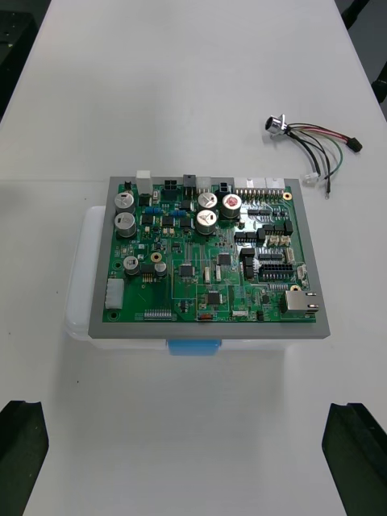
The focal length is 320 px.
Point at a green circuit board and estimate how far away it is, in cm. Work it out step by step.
Location: (237, 271)
Edge pixels: (110, 253), (302, 253)
Size in the image = 302 - 110 = 192 px
Physical size: about 17.0 cm
Depth = focal length * physical size / size in the image = 320 * 17.0 / 192 = 28.3 cm
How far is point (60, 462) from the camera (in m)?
0.33
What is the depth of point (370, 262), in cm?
44.8
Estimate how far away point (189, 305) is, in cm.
25.9
